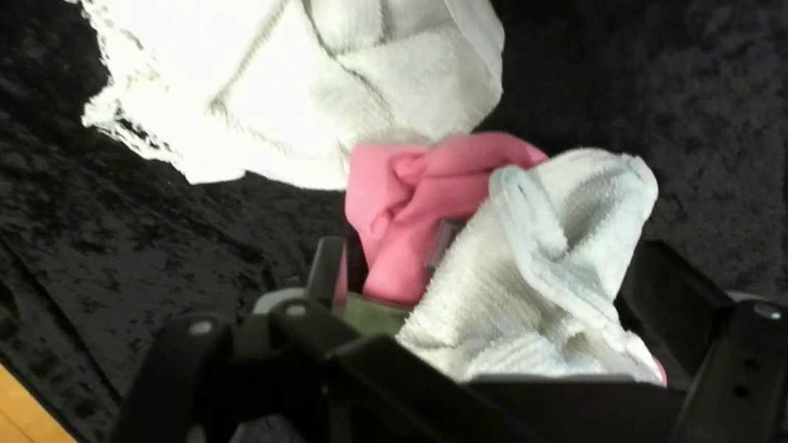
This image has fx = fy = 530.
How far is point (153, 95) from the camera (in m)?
0.327
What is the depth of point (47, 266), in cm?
40.5
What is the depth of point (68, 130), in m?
0.369
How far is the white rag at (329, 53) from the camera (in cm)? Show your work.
Actual span ≈ 24.7 cm
Edges: (102, 53), (499, 53)
Apparent span = 499 − 102 = 397 px
Distance = focal length × actual span ÷ apparent span = 530 × 24.7 ÷ 397 = 33.0 cm
